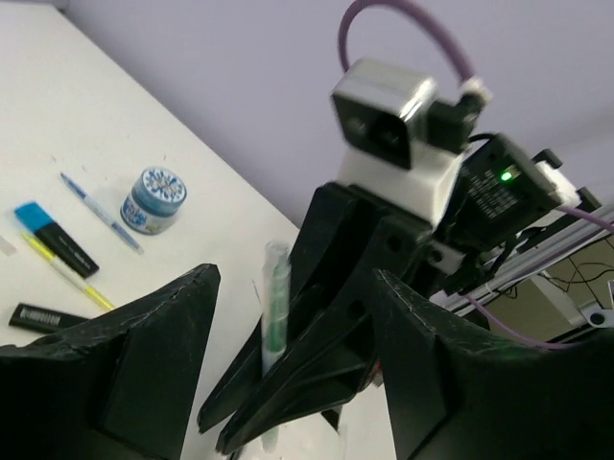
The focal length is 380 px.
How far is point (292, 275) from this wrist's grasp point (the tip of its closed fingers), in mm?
38

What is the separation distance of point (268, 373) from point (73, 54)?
731 millimetres

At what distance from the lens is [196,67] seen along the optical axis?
72.7 centimetres

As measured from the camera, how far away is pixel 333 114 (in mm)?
706

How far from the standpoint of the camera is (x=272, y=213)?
76.4 centimetres

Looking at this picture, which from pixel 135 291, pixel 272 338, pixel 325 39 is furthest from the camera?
pixel 325 39

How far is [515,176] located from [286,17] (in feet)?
1.907

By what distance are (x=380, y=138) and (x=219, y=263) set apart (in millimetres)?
448

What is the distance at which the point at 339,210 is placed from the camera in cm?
18.2

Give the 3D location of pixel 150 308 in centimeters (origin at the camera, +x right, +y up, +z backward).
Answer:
(-4.1, -1.9, -9.8)

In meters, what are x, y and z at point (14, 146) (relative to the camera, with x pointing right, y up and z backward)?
(-0.366, 0.110, -0.467)

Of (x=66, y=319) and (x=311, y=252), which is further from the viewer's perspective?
(x=66, y=319)

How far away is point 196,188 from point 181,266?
177 millimetres

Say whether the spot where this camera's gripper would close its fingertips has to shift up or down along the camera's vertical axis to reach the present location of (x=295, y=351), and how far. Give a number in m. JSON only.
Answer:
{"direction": "down", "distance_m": 0.037}

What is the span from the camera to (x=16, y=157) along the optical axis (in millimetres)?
460

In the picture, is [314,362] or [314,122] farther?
[314,122]

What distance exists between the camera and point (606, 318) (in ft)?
2.433

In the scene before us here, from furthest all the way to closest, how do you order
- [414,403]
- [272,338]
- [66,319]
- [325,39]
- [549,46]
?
[325,39]
[549,46]
[66,319]
[272,338]
[414,403]

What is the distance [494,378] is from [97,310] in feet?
1.467

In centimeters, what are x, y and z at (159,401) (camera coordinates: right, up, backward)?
(-3.8, -4.3, -9.5)

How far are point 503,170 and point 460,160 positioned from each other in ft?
0.154

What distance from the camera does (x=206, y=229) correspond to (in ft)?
1.985

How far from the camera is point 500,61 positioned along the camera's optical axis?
595mm

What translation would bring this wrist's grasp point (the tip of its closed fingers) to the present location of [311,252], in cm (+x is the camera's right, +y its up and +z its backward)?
(0.8, 0.7, -3.6)

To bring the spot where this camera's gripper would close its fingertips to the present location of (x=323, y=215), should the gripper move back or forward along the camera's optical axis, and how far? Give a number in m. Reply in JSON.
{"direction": "forward", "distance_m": 0.036}

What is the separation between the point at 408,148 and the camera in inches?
6.53

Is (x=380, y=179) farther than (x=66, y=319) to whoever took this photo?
No
